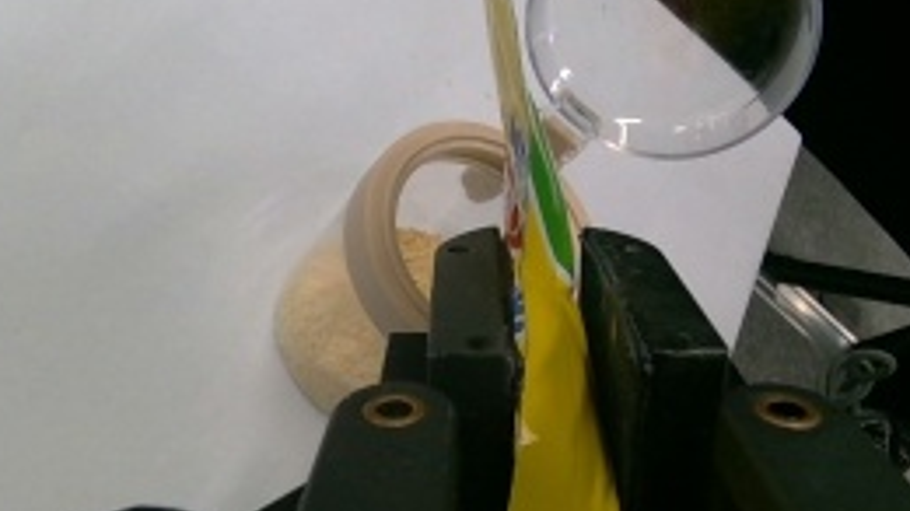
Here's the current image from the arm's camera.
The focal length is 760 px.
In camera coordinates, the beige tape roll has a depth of 202 millimetres.
